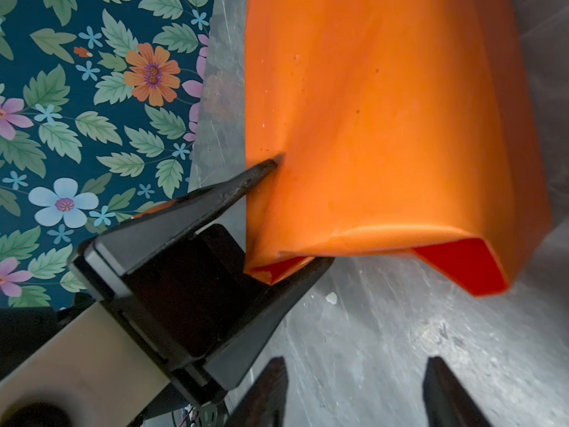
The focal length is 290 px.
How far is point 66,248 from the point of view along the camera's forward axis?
2.209ft

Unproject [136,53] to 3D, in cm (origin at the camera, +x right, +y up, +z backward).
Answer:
(-26.8, 28.4, -61.9)

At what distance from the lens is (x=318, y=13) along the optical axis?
4.39 inches

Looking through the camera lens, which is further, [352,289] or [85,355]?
[352,289]

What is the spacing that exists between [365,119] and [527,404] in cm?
12.8

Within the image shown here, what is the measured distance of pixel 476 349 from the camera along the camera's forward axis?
0.396ft

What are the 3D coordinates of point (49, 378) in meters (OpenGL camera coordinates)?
(-0.081, -0.055, -0.127)

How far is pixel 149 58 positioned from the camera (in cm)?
62.9

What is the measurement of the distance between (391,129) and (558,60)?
0.310 feet

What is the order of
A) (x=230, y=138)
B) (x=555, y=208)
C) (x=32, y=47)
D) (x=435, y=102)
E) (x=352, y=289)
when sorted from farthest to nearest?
1. (x=32, y=47)
2. (x=230, y=138)
3. (x=352, y=289)
4. (x=555, y=208)
5. (x=435, y=102)

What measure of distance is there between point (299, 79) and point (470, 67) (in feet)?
0.242

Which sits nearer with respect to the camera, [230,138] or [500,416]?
[500,416]

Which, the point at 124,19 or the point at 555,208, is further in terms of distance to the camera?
the point at 124,19

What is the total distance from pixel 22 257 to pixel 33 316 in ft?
1.810

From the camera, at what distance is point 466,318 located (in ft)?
0.414

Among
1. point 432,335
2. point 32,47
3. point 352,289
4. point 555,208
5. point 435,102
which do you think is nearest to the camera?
point 435,102

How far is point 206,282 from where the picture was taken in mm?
183

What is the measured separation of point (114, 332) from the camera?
0.523 ft

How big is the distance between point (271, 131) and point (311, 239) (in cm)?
6.3

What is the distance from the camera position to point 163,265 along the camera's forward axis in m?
0.170

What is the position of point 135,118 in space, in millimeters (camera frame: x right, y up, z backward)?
(-280, 177, -649)

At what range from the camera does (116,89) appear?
625mm

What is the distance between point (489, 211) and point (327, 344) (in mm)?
188
